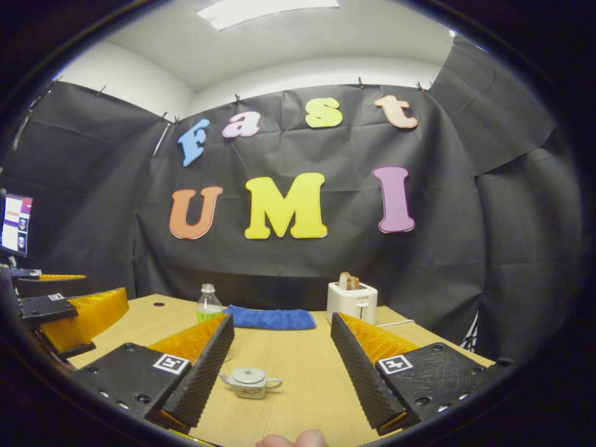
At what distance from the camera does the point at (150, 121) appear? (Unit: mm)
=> around 984 millimeters
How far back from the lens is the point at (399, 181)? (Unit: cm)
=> around 71.2 centimeters
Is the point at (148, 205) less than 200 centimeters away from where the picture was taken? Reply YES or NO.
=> YES
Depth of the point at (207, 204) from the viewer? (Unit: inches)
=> around 35.1 inches
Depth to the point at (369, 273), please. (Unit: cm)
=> around 72.0 centimeters
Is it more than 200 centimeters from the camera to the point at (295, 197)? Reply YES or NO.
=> NO
